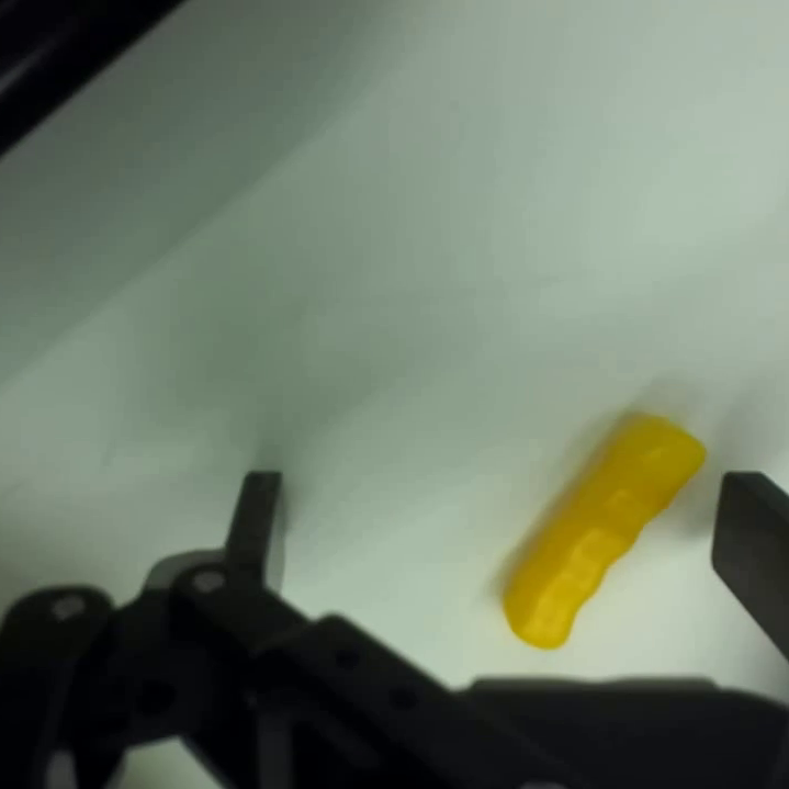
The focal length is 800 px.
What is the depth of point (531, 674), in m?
0.179
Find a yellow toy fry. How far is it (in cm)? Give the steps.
Location: (604, 531)
Opposite edges: (513, 631), (675, 422)
Apparent size = √((675 - 513)² + (631 - 422)²) = 264 px
Real size ≈ 5.4 cm
Depth = focal length × real size / apparent size = 800 × 5.4 / 264 = 16.4 cm
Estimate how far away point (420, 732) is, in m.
0.080
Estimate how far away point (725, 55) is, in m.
0.142
